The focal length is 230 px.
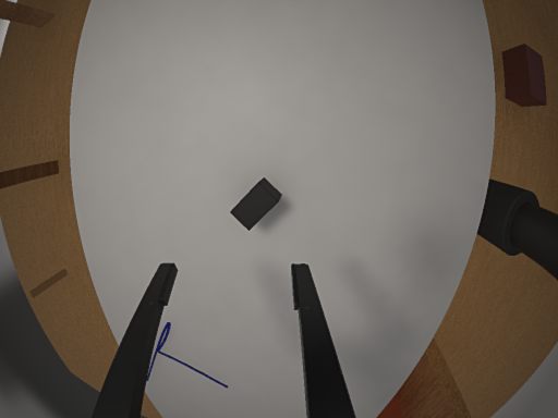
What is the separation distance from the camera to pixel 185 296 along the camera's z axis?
0.934ft

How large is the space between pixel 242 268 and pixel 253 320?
0.08 m

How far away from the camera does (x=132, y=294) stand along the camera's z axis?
0.30 metres

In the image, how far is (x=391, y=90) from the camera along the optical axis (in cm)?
19.0

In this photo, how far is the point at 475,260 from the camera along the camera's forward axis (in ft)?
3.81

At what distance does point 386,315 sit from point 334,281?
0.305ft

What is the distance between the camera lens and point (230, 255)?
25.7cm

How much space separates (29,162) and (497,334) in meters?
4.95

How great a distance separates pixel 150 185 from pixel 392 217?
10.70 inches

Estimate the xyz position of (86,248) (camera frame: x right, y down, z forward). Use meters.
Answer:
(-0.318, 0.066, 0.293)

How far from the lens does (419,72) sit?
180 mm

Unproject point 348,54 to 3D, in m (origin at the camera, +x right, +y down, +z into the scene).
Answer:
(0.067, -0.149, 0.186)

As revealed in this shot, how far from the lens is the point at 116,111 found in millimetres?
226

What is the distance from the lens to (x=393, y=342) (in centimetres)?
27.0

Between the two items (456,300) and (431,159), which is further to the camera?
(456,300)

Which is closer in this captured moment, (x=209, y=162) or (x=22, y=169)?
(x=209, y=162)

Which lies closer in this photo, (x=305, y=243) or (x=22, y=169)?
(x=305, y=243)
